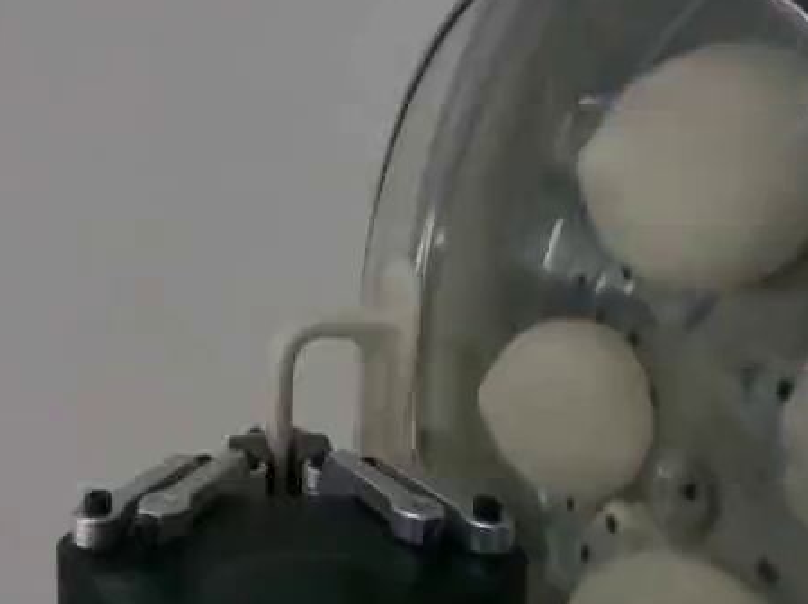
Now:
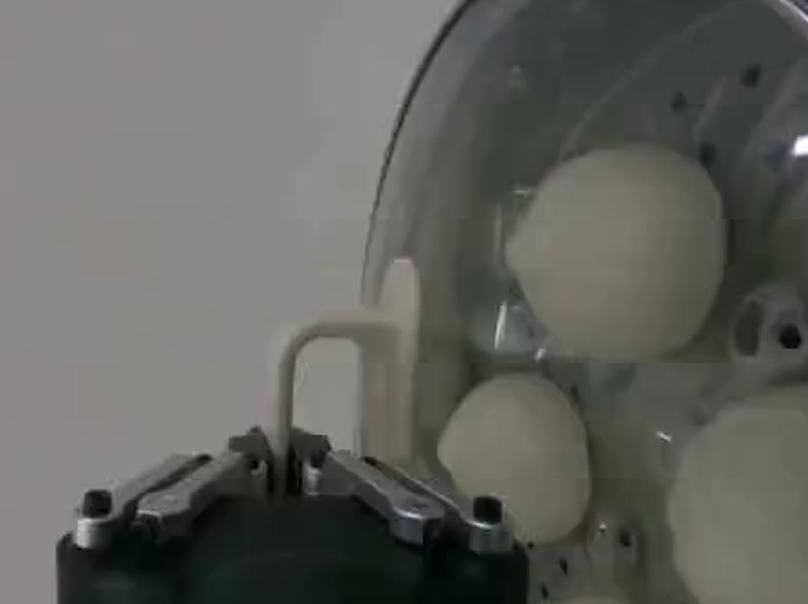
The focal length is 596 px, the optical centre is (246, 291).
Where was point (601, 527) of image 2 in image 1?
[663, 477]
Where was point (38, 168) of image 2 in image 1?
[52, 112]
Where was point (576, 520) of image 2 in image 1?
[633, 470]
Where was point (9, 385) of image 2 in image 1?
[15, 340]
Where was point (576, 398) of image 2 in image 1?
[634, 342]
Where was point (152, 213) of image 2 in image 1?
[168, 164]
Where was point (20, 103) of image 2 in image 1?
[35, 42]
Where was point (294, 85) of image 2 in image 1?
[322, 32]
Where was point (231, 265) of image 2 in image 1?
[249, 222]
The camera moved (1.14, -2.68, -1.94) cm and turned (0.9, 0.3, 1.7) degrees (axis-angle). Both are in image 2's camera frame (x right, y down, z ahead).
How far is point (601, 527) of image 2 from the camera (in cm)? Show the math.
Match in image 1: (663, 477)
Lens distortion: small
With the camera's turn undone = (663, 477) rotated by (-0.9, -0.3, -1.7) degrees = (666, 474)
Disparity in x = 666 − 601 = 65 px
Pixels from centre = 666 − 246 = 420 px
Depth = (focal length × move right − pixels from centre × move ahead) / disparity = (596 × 1.14 − 420 × (-1.94)) / 65 = (679.44 − (-814.8)) / 65 = 1494.24 / 65 = 23.0 cm
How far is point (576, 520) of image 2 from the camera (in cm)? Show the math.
Match in image 1: (633, 470)
Lens distortion: small
With the camera's turn undone = (633, 470) rotated by (-0.9, -0.3, -1.7) degrees = (636, 468)
Disparity in x = 636 − 576 = 60 px
Pixels from centre = 636 − 246 = 390 px
Depth = (focal length × move right − pixels from centre × move ahead) / disparity = (596 × 1.14 − 390 × (-1.94)) / 60 = (679.44 − (-756.6)) / 60 = 1436.04 / 60 = 23.9 cm
